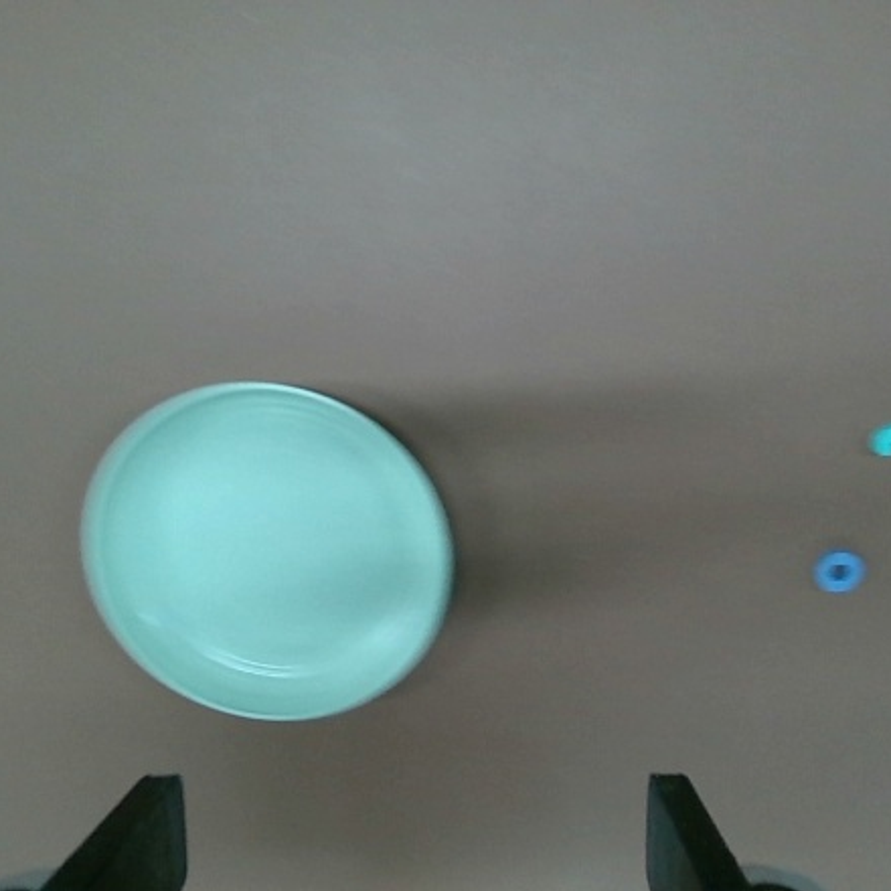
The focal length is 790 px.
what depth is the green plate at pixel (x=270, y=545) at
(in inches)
17.7

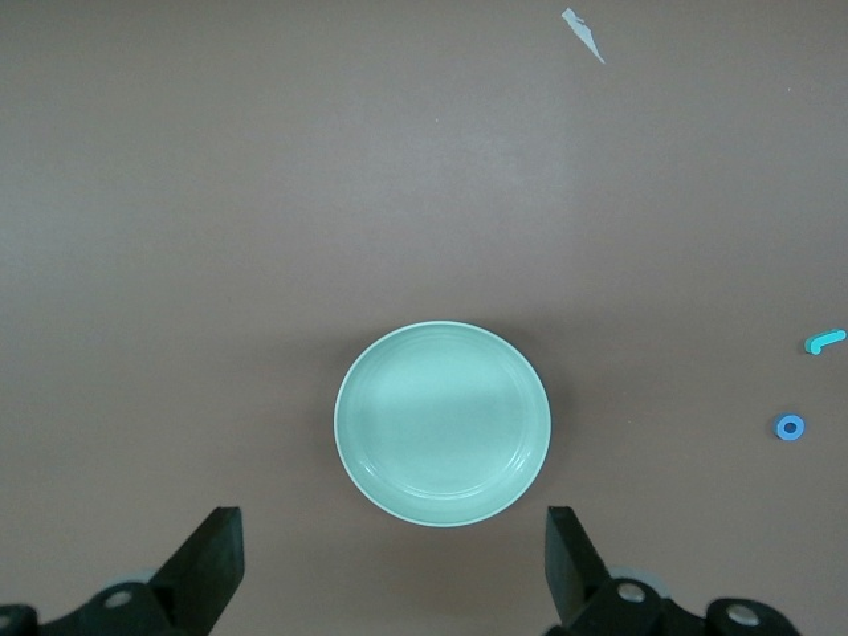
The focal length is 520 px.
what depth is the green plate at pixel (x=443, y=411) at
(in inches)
19.2

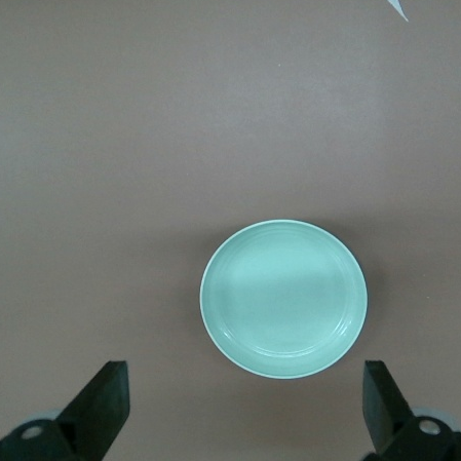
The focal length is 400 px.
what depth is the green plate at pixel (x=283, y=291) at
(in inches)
19.3

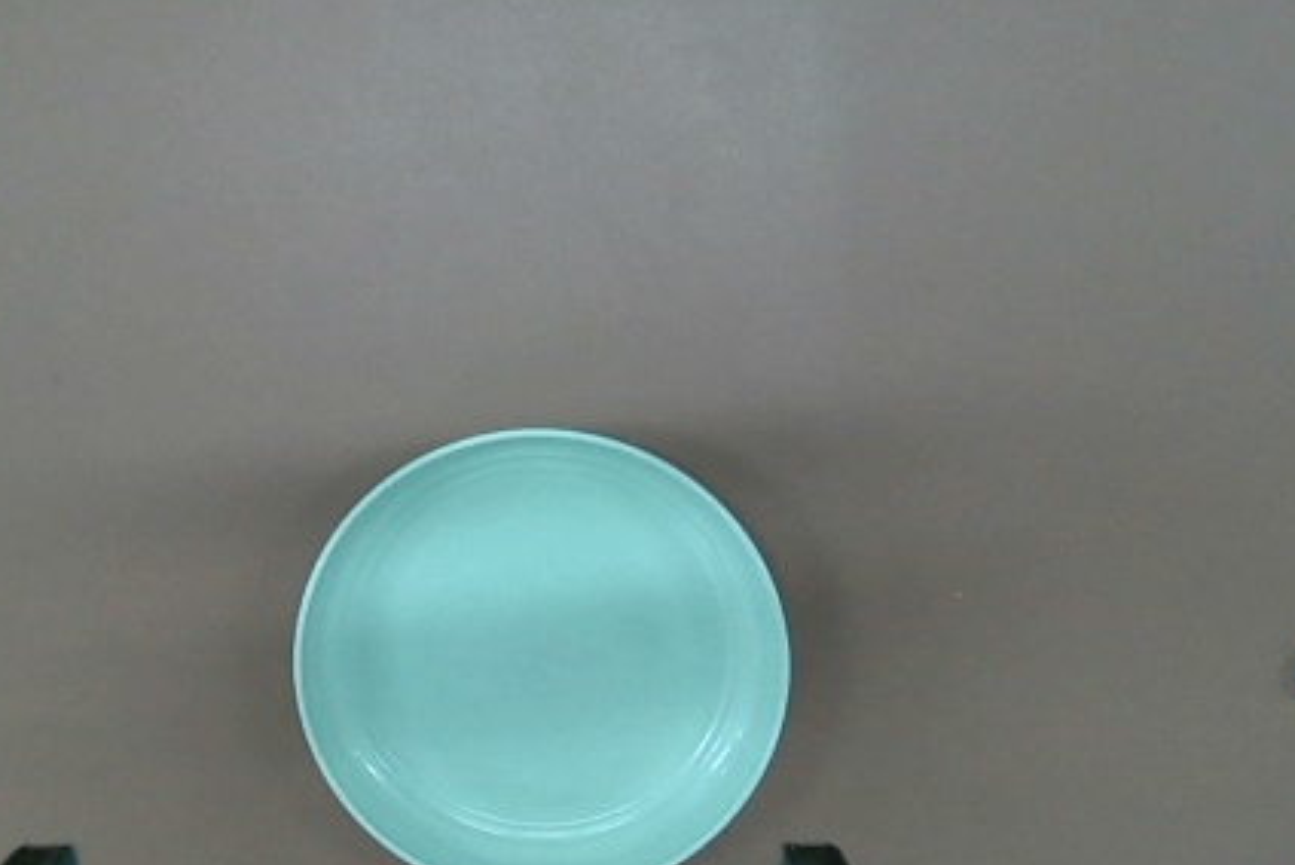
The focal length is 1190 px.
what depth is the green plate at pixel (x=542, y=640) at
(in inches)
19.3

